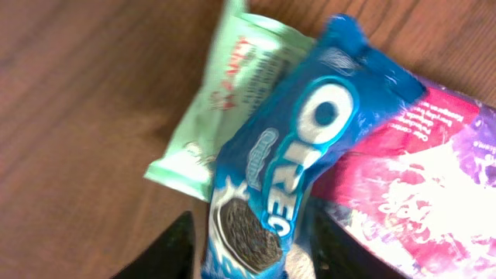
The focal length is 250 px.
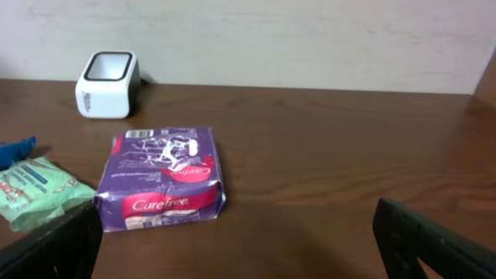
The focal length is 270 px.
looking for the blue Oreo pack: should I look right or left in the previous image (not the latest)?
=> Right
